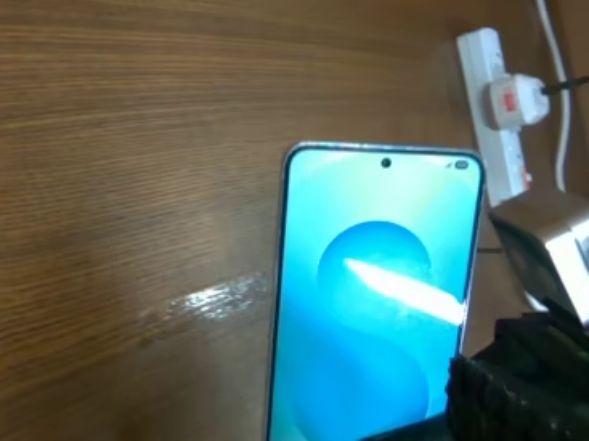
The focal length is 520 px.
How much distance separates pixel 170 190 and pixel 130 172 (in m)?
0.025

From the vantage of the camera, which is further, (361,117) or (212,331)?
(361,117)

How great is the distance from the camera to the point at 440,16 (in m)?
0.528

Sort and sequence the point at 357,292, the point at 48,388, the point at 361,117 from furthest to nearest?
the point at 361,117, the point at 48,388, the point at 357,292

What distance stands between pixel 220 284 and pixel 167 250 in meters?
0.039

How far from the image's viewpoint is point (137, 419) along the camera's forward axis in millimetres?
234

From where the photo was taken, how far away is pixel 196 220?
0.896 ft

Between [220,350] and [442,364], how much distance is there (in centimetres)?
13.3

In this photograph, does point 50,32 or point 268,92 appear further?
point 268,92

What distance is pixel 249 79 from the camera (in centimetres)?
31.6

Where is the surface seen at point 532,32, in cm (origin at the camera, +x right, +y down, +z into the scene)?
(30.9, -24.8, 72.6)

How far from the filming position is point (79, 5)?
0.766 feet

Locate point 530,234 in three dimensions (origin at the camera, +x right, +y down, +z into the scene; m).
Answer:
(0.077, 0.005, 0.187)

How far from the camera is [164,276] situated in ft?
0.834

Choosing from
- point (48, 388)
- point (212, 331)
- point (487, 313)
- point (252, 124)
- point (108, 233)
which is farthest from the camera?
point (487, 313)

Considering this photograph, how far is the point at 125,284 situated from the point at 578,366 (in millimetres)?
185

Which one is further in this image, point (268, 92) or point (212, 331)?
point (268, 92)

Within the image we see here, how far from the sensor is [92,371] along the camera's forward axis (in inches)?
8.64

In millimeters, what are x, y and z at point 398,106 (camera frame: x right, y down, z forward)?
(85, -95, 445)

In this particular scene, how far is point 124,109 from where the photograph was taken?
247mm

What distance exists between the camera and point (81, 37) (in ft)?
0.763

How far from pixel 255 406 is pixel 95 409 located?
0.098 meters

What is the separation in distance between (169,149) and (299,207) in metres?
0.139
